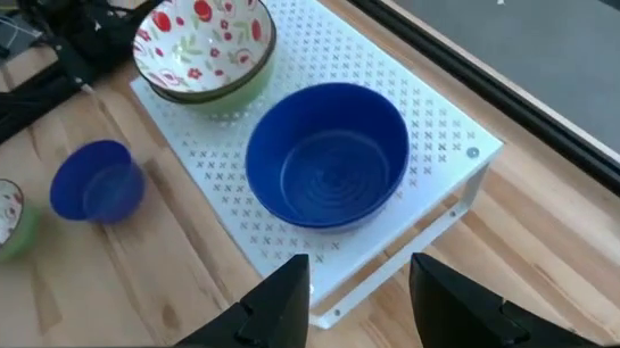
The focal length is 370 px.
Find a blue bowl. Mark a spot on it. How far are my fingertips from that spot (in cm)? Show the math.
Where the fingertips would meet: at (365, 268), depth ≈ 10.9 cm
Blue bowl: at (98, 183), depth ≈ 52.9 cm
Ahead = object depth - fingertip depth = 52.9 - 10.9 = 42.0 cm
Right of the fingertips ≈ -34.5 cm
Down from the fingertips ≈ -5.1 cm
Straight-line distance = √(ahead² + right² + down²) = √(42.0² + (-34.5)² + (-5.1)²) = 54.6 cm
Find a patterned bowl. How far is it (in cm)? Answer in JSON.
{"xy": [204, 39], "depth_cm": 35.4}
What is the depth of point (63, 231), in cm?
51.4
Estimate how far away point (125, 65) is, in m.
0.629
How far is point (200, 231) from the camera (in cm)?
47.2
